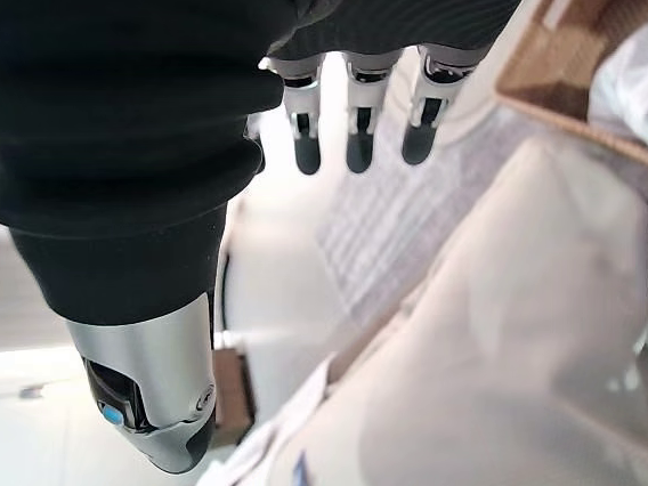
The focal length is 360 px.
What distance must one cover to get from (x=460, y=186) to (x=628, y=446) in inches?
23.96

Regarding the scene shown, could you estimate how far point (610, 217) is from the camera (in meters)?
0.360

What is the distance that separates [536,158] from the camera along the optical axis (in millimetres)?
429

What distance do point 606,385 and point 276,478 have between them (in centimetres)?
51.4

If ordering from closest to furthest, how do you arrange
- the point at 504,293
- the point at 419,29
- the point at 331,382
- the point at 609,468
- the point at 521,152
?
the point at 419,29 → the point at 609,468 → the point at 504,293 → the point at 521,152 → the point at 331,382

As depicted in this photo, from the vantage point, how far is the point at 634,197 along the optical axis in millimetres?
365

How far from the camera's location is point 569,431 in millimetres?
270

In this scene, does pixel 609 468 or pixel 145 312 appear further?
pixel 609 468

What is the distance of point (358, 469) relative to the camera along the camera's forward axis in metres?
0.381

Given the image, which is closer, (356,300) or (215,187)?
(215,187)

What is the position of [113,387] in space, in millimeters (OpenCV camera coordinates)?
(-43, 29, 70)

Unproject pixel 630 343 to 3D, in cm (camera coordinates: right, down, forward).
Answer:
(26.3, 8.7, 31.3)

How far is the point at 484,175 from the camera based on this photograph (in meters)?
0.751

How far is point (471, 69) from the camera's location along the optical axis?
5.14 inches

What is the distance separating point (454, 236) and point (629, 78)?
241mm

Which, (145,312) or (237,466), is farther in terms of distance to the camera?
(237,466)

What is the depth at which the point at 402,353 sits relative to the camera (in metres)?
0.397

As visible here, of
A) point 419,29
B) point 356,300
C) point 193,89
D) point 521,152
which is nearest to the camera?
point 193,89

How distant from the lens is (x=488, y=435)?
29.4 centimetres

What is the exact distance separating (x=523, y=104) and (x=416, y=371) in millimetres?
344

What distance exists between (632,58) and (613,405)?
0.330 meters

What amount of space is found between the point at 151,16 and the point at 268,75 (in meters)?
0.022

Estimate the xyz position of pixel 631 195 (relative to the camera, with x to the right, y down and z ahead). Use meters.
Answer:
(0.303, -0.046, 0.367)
